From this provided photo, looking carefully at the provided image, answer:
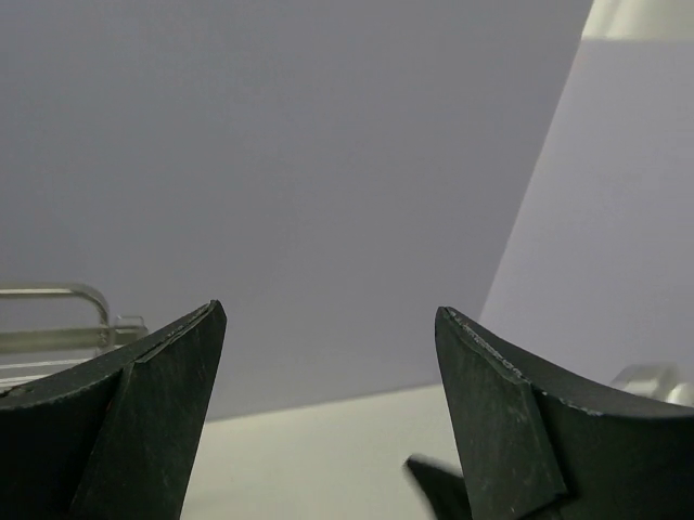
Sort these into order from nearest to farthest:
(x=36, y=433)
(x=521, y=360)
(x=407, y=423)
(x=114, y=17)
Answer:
1. (x=36, y=433)
2. (x=521, y=360)
3. (x=114, y=17)
4. (x=407, y=423)

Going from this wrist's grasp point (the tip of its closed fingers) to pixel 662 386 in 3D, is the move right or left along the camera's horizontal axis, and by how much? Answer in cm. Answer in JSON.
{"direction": "right", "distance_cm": 17.8}

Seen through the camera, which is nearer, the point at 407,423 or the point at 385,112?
the point at 385,112

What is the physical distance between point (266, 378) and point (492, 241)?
0.604 metres

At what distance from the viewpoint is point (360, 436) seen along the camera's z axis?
0.919 meters

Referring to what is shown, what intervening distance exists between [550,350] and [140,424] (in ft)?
3.233

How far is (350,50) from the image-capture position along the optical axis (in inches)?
26.44

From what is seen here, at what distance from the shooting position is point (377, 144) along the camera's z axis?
763mm

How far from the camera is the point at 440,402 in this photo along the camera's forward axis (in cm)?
108.6

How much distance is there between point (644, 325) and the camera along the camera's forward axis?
0.759m

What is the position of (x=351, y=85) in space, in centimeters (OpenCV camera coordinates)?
(1.1, -29.3, 69.7)

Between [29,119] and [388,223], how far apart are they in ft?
1.934

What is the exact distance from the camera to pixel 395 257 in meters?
0.893

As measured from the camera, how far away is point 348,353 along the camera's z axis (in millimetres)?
955

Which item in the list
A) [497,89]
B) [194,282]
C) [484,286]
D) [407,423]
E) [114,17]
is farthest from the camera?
[484,286]

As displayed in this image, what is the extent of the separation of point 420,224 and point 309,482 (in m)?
0.546

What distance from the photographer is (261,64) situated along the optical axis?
2.043ft

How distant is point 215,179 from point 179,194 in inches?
2.32

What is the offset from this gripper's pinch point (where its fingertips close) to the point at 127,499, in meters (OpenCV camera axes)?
(-0.038, 0.031, -0.064)

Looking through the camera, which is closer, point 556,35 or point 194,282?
point 194,282

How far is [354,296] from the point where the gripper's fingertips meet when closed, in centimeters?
74.2

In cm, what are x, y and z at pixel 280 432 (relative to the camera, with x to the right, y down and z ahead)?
(-13.6, 35.5, 88.1)

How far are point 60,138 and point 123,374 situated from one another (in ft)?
1.979

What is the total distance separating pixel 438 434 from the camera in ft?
3.196

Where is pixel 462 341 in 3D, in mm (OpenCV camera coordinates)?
(32, 21, 114)

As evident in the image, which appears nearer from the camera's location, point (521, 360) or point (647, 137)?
point (521, 360)

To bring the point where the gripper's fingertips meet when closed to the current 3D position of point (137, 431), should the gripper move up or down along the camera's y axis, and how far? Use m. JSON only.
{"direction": "down", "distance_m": 0.018}
